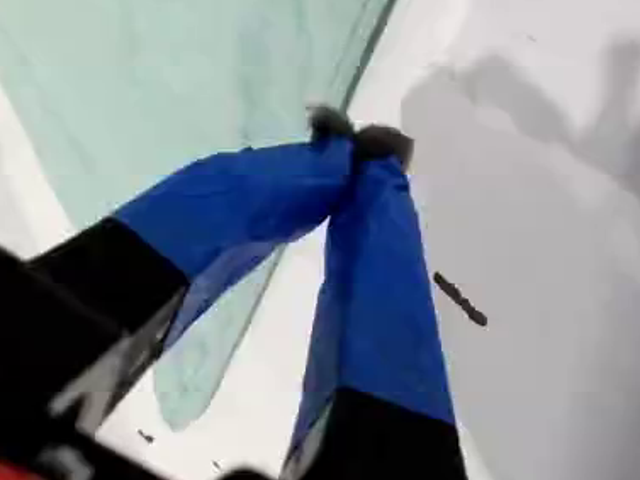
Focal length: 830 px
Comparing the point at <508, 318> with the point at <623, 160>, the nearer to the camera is the point at <623, 160>.
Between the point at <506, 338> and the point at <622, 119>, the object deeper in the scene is the point at <506, 338>.
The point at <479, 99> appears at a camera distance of 7.3in.
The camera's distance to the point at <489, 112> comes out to 7.3in.
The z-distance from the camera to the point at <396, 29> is 8.0in.
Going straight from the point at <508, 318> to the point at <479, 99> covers 2.0in.
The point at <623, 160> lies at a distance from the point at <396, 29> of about 2.6in.
